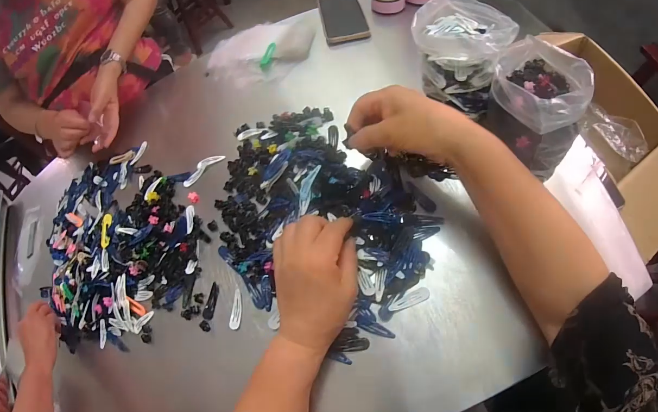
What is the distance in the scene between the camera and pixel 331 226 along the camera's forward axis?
1.086 ft

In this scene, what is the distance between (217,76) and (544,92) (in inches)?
19.86

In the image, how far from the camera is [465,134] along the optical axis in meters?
0.274

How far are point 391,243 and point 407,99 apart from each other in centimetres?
15.4

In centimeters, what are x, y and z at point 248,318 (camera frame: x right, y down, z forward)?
(-9.6, 12.8, 36.4)

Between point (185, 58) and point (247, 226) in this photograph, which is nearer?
point (247, 226)

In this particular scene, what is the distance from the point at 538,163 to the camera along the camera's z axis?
1.006 ft

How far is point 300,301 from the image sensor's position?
29.5 cm

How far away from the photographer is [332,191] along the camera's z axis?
393 millimetres

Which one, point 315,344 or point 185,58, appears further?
point 185,58

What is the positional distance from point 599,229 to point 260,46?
0.585 m

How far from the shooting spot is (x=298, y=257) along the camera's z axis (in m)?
0.308

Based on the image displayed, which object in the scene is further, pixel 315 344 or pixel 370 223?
pixel 370 223

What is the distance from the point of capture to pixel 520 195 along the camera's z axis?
0.852 feet

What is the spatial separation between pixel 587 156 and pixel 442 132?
274 millimetres

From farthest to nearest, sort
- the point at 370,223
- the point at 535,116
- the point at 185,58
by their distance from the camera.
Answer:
1. the point at 185,58
2. the point at 370,223
3. the point at 535,116

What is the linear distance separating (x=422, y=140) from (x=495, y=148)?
0.220 feet

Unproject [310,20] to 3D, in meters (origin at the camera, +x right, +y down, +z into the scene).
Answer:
(-0.042, -0.348, 0.560)

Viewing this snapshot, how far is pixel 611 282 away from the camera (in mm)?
226

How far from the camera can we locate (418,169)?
38.6 centimetres

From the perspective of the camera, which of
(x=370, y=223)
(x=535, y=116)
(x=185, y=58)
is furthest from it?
(x=185, y=58)

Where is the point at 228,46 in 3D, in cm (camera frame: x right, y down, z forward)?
(-19.1, -29.5, 54.9)

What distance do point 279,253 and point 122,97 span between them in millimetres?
531
